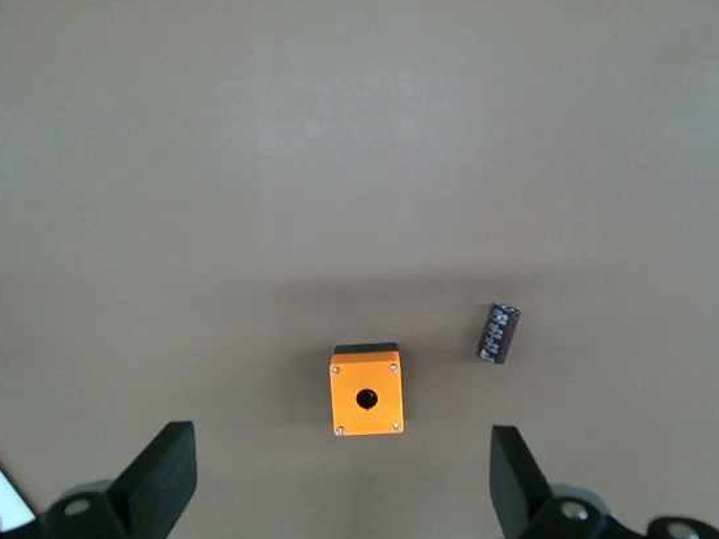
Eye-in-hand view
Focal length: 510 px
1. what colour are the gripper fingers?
the gripper fingers are black.
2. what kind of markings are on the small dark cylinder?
pale printed markings
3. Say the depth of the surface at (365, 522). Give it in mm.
Around 608 millimeters
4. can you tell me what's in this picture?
an orange box with a black base and a round hole in its face sits near a small dark cylinder on a plain greyish surface, with two black gripper fingers at the bottom.
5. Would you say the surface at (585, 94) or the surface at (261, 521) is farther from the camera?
The surface at (261, 521)
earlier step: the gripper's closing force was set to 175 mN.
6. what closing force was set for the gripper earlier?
it was set to 175 mN.
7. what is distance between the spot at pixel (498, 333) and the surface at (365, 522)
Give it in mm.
Around 282 millimeters
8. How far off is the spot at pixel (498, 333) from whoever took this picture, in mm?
Around 536 millimeters
